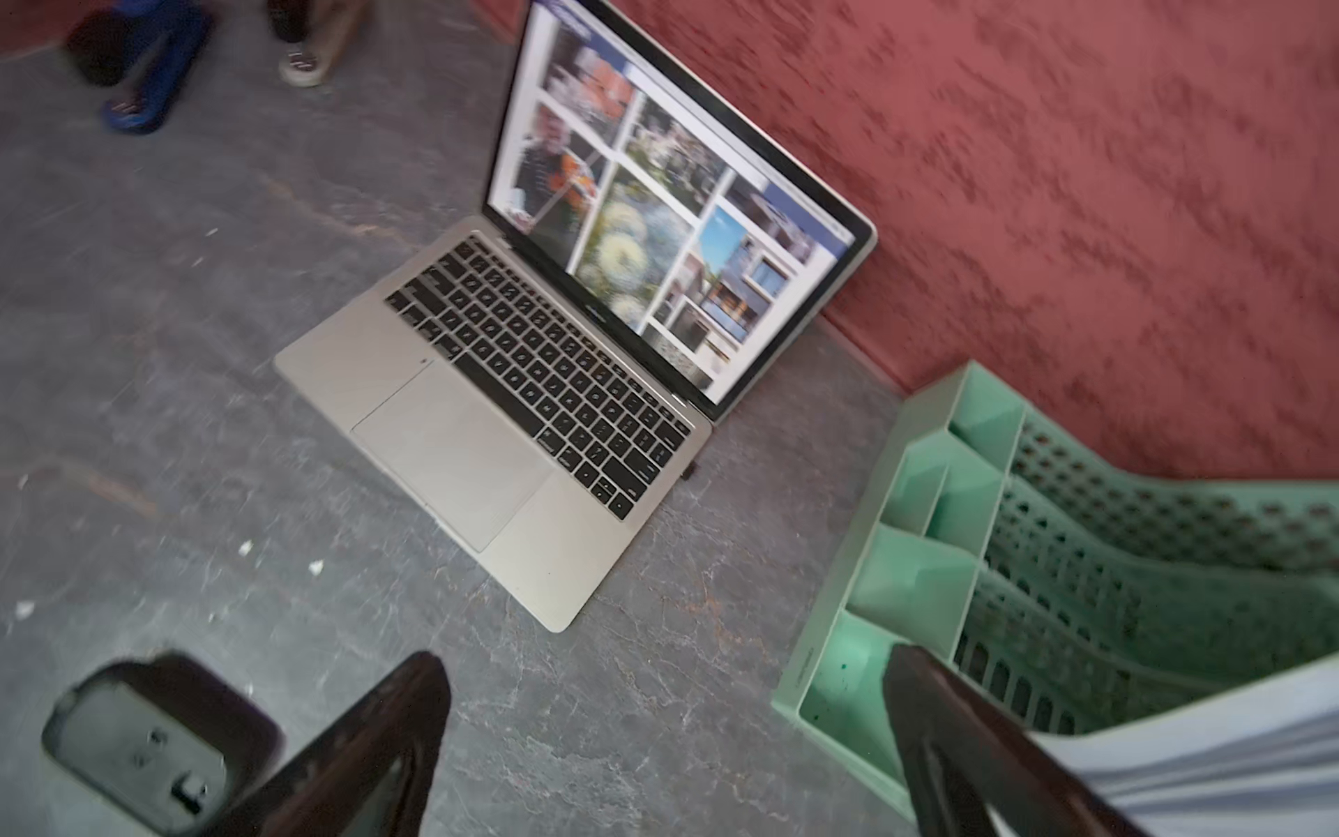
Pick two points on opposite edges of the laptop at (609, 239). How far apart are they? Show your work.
Physical size ≈ 35.9 cm
Edge pixels: (406, 492), (722, 100)
Apparent size = √((722 - 406)² + (492 - 100)²) = 504 px
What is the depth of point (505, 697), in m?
0.340
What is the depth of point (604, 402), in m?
0.430
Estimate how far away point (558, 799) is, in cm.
32.7
